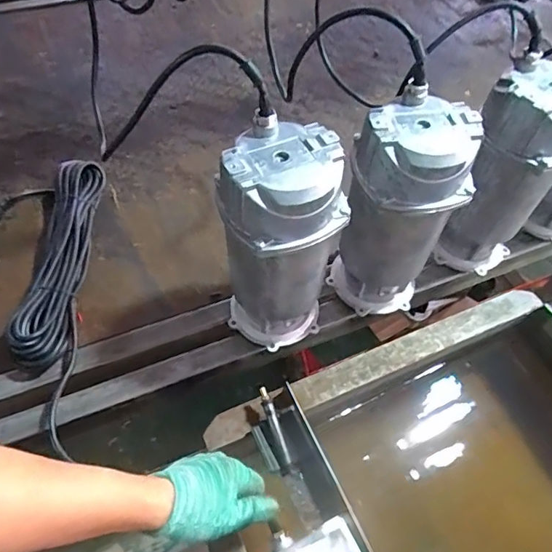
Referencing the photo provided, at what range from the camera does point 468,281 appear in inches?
31.23

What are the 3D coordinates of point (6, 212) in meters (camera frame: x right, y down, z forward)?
(-0.445, -0.106, 0.799)

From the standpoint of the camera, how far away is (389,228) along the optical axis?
56.7cm

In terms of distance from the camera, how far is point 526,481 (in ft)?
2.521

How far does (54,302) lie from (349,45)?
37.73 inches

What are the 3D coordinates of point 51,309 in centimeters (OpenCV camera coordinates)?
(-30.1, 4.5, 64.9)

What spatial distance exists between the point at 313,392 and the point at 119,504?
0.306 metres

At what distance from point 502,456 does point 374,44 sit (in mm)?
882

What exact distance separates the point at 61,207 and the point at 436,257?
595mm

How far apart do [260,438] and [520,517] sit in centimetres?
45.7

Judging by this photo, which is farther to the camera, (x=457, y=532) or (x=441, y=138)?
(x=457, y=532)

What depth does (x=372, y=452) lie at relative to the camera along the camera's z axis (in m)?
0.842

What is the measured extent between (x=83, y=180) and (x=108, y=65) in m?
0.395

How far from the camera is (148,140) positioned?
0.940 metres

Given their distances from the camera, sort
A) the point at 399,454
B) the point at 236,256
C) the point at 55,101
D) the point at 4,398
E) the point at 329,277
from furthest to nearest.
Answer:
1. the point at 55,101
2. the point at 399,454
3. the point at 329,277
4. the point at 4,398
5. the point at 236,256

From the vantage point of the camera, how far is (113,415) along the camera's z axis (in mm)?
645

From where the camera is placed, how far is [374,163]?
52.2 cm

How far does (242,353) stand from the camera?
0.683 meters

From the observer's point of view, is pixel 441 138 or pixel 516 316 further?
pixel 516 316

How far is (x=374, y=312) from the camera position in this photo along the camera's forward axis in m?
0.724

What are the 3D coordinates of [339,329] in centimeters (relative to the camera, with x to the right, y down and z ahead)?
(9.7, 8.3, 74.7)

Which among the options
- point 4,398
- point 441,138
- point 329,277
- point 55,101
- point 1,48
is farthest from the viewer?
point 1,48

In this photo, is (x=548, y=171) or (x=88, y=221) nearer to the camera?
(x=548, y=171)
